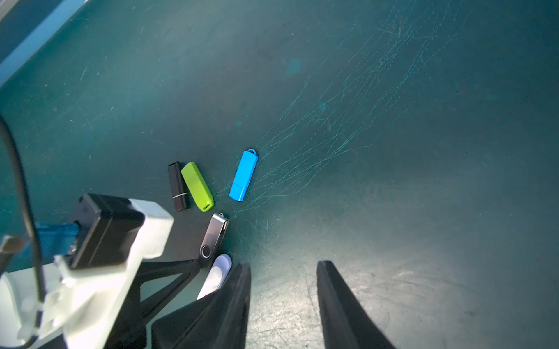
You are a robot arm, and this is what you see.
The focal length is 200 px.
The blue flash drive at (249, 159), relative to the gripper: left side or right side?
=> Left.
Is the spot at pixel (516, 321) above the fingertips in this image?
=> No.
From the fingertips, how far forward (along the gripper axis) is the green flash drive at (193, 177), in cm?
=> Around 14.6 centimeters.
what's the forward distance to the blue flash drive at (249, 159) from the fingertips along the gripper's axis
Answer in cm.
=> Around 13.8 centimeters.
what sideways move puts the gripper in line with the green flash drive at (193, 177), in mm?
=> 106 millimeters to the left.
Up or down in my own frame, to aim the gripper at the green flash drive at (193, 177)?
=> Down.
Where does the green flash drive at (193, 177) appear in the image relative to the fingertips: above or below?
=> Above.
